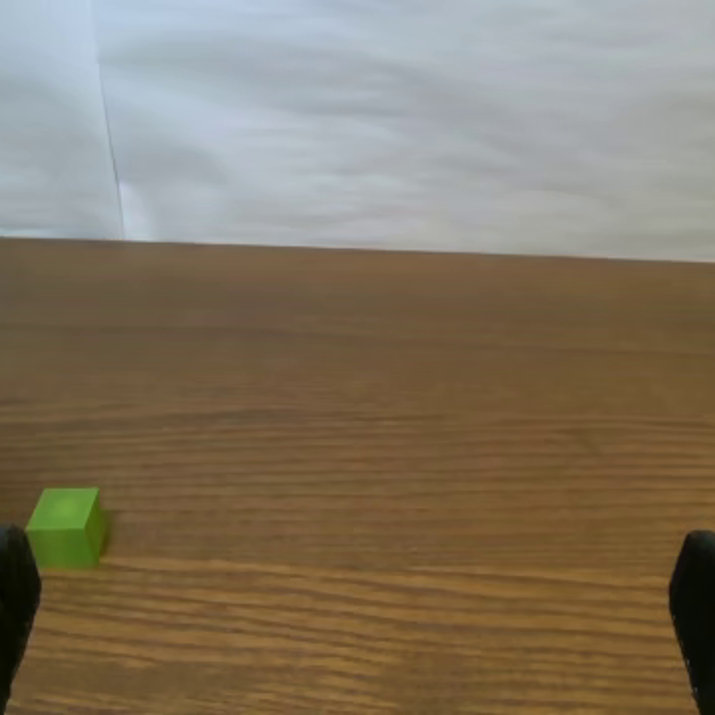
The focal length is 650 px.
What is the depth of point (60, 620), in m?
0.280
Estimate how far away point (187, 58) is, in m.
0.550
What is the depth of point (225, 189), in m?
0.613
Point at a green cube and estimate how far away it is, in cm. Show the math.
Position in the image: (68, 523)
Opposite edges: (66, 489), (66, 567)
Apparent size = 567 - 489 = 78 px
Real size ≈ 3.6 cm
Depth = focal length * real size / apparent size = 650 * 3.6 / 78 = 30.0 cm
